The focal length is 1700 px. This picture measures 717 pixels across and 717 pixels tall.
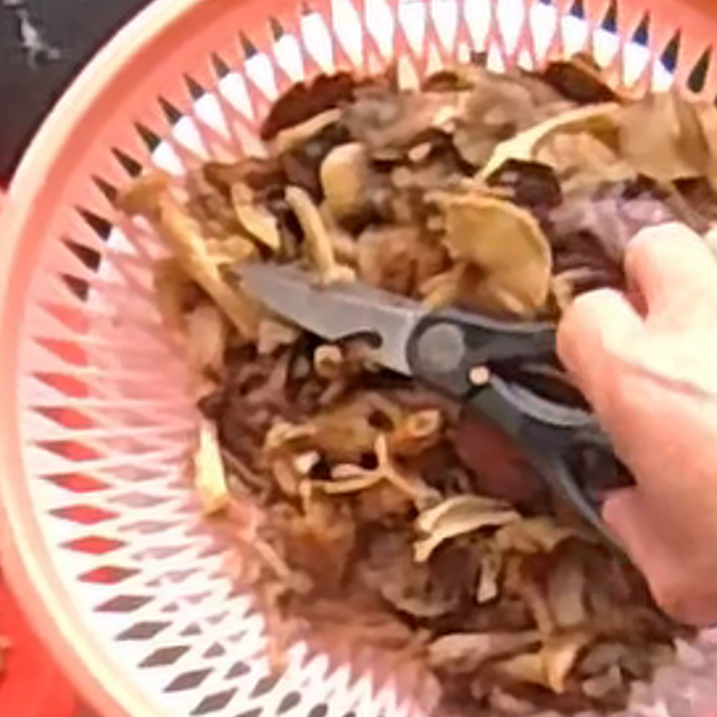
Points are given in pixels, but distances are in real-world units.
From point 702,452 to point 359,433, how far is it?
19.1cm

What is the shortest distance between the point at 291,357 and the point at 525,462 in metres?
0.087

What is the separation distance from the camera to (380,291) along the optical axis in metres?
0.561

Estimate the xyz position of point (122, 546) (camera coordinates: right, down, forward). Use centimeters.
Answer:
(-8.0, 6.4, 57.3)

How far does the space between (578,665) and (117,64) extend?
240 mm

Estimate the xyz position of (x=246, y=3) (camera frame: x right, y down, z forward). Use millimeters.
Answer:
(-36, -114, 553)

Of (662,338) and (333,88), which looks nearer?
(662,338)

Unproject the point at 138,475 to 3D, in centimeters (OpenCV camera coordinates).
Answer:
(-7.8, 4.2, 60.0)

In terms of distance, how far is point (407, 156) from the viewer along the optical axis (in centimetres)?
56.9

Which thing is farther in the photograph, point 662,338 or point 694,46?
point 694,46

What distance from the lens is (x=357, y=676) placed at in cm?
58.6

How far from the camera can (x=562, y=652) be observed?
0.542 m

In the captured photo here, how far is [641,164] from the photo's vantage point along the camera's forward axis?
0.551 m

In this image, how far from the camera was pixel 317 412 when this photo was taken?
22.67 inches

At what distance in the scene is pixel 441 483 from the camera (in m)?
0.567

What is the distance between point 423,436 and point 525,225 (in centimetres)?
7.5

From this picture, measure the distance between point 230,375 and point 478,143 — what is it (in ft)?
0.387

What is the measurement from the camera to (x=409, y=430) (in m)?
0.555

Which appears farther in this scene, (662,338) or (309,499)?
(309,499)

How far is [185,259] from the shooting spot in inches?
22.81

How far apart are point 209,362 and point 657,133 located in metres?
0.170
